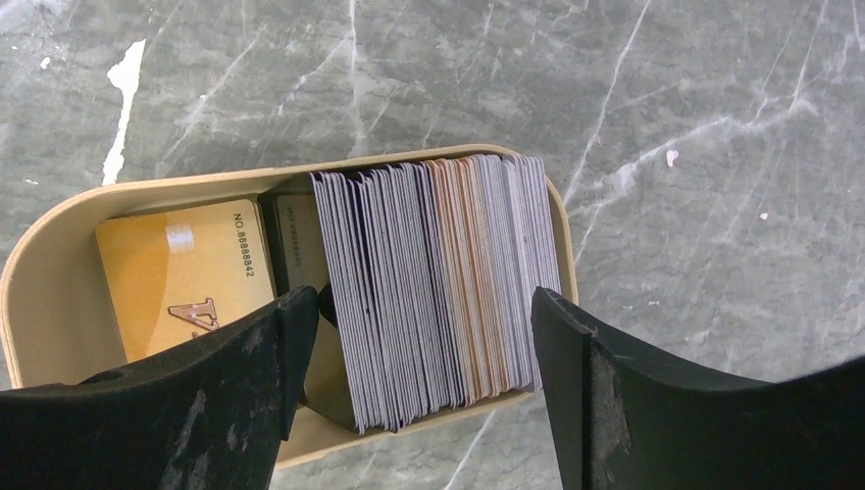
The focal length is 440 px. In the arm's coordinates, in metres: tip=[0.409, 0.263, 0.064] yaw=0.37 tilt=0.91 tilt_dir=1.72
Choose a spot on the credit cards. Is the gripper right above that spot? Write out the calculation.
Credit cards: pixel (439, 287)
Spot straight below the gripper: (423, 298)
Gap right in the picture ~ 0.006 m
Gap up in the picture ~ 0.003 m
Picture right, in the arm's axes = (cos(yaw), sin(yaw)) = (cos(0.37), sin(0.37)) = (0.932, 0.362)
Picture up, in the arm's axes = (-sin(yaw), cos(yaw)) = (-0.362, 0.932)
Move = gap right * picture right + gap up * picture up = 0.006 * (0.932, 0.362) + 0.003 * (-0.362, 0.932) = (0.005, 0.005) m
New position = tip + move = (0.409, 0.263) + (0.005, 0.005) = (0.414, 0.268) m
Distance to move = sqrt(0.005**2 + 0.005**2) = 0.007 m
Lined up (within 0.02 m)? 0.007 < 0.02, so yes
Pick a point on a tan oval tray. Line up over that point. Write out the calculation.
Tan oval tray: pixel (52, 307)
Spot straight below the gripper: (423, 298)
Gap right in the picture ~ -0.118 m
Gap up in the picture ~ -0.003 m
Picture right, in the arm's axes = (cos(yaw), sin(yaw)) = (cos(0.37), sin(0.37)) = (0.932, 0.362)
Picture up, in the arm's axes = (-sin(yaw), cos(yaw)) = (-0.362, 0.932)
Move = gap right * picture right + gap up * picture up = -0.118 * (0.932, 0.362) + (-0.003) * (-0.362, 0.932) = (-0.109, -0.046) m
New position = tip + move = (0.409, 0.263) + (-0.109, -0.046) = (0.300, 0.217) m
Distance to move = sqrt((-0.109)**2 + (-0.046)**2) = 0.118 m
Lined up before moving (within 0.02 m)? 0.118 >= 0.02, so no
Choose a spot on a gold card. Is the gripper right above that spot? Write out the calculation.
Gold card: pixel (185, 270)
Spot straight below the gripper: (423, 298)
Gap right in the picture ~ -0.083 m
Gap up in the picture ~ 0.008 m
Picture right, in the arm's axes = (cos(yaw), sin(yaw)) = (cos(0.37), sin(0.37)) = (0.932, 0.362)
Picture up, in the arm's axes = (-sin(yaw), cos(yaw)) = (-0.362, 0.932)
Move = gap right * picture right + gap up * picture up = -0.083 * (0.932, 0.362) + 0.008 * (-0.362, 0.932) = (-0.080, -0.023) m
New position = tip + move = (0.409, 0.263) + (-0.080, -0.023) = (0.329, 0.240) m
Distance to move = sqrt((-0.080)**2 + (-0.023)**2) = 0.083 m
Lined up (within 0.02 m)? 0.083 >= 0.02, so no
